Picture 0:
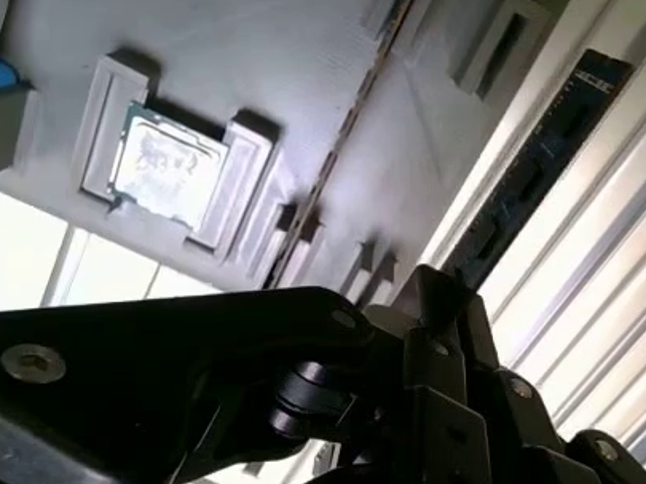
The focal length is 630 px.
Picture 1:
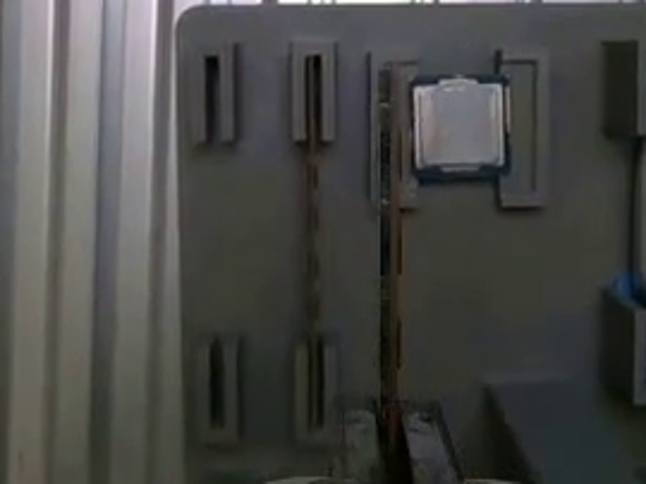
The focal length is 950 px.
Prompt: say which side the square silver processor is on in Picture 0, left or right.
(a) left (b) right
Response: (a) left

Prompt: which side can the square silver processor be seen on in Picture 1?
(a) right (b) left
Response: (a) right

